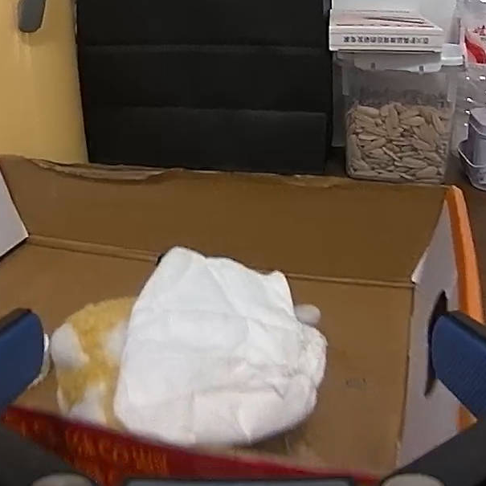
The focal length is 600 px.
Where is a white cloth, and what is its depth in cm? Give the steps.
Pixel: (222, 365)
Edges: (127, 333), (321, 379)
Span in the image = √((321 - 127)² + (379 - 333)²) = 199 px
Real span ≈ 7.6 cm
Distance from the camera = focal length · real span / span in the image = 600 · 7.6 / 199 = 22.9 cm
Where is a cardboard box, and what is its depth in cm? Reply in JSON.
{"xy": [4, 234], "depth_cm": 41.9}
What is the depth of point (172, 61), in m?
0.58
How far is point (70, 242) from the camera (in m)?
0.43
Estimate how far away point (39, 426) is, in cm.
17.1
